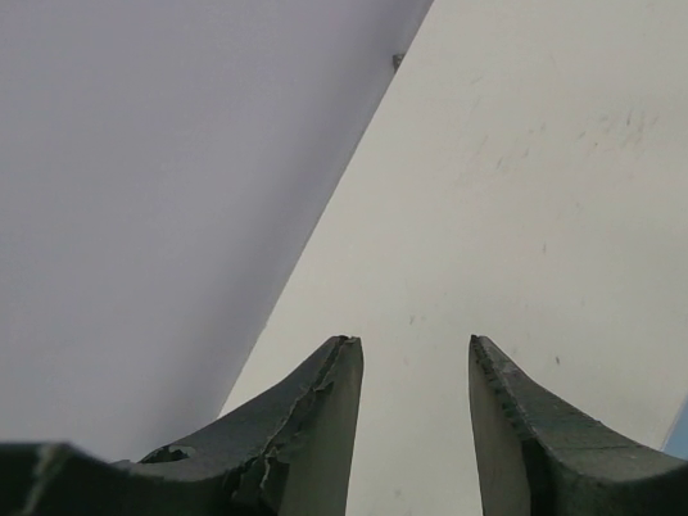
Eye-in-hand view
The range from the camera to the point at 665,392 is 35 cm.
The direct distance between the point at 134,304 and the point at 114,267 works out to 4 cm.
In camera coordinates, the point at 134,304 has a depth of 57 cm.
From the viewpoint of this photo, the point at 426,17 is 65 cm away.
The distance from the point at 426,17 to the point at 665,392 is 49 cm.
